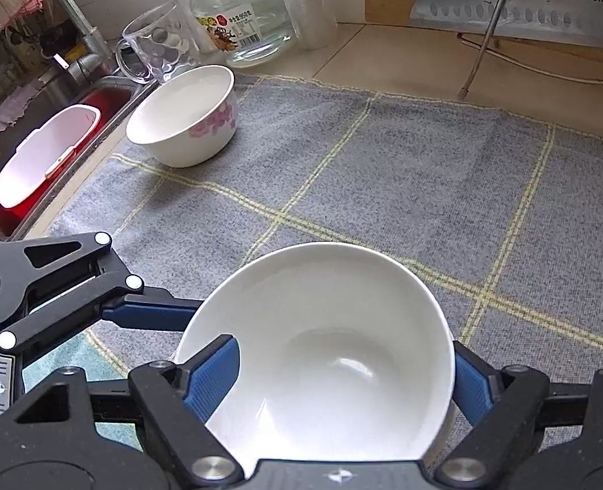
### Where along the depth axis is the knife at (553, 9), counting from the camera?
It's 22.7 centimetres away.

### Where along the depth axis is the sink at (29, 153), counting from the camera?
It's 60.7 centimetres away.

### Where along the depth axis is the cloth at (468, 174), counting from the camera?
It's 27.1 centimetres away.

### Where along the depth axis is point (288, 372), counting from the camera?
It's 16.4 centimetres away.

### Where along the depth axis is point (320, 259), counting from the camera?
It's 16.0 centimetres away.

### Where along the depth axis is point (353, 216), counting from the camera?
It's 28.7 centimetres away.

